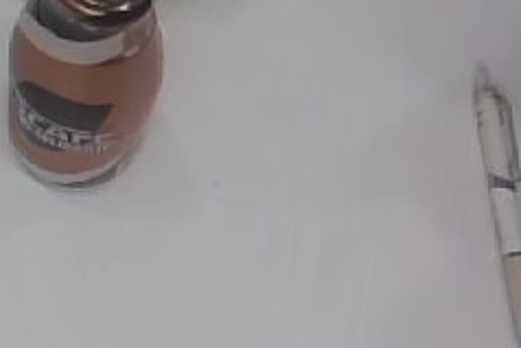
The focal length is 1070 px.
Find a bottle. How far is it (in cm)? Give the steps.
Pixel: (86, 44)
Edges: (16, 29), (158, 29)
Apparent size = 158 - 16 = 142 px
Real size ≈ 5.1 cm
Distance from the camera = focal length * real size / apparent size = 1070 * 5.1 / 142 = 38.4 cm
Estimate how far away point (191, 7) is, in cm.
50.1
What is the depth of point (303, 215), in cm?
49.0
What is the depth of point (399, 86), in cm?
51.7
